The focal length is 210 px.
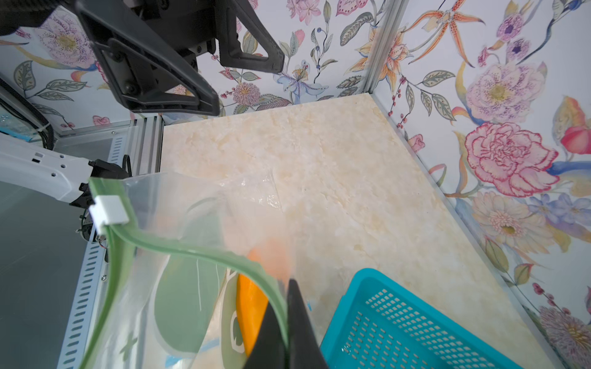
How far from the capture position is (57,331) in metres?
0.379

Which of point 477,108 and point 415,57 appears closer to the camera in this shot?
point 477,108

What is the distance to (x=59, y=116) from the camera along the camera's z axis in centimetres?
60.0

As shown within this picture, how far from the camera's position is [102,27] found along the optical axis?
11.3cm

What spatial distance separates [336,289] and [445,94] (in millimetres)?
498

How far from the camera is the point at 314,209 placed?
20.20 inches

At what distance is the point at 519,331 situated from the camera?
39.2 centimetres

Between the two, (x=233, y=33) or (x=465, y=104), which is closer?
(x=233, y=33)

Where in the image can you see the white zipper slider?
(108,212)

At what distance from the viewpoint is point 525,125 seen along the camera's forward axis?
0.370 meters

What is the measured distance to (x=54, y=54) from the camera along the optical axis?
0.489m

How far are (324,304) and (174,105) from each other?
415 millimetres

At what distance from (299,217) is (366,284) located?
20.0 centimetres

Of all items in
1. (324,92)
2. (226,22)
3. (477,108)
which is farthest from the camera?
(324,92)

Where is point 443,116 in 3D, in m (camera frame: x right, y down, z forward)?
(0.389, -0.142, 0.518)

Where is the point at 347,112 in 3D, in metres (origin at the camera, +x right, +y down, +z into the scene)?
(0.197, -0.203, 0.700)

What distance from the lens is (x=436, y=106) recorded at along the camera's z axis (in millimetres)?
531

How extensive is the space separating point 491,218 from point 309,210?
1.327 feet
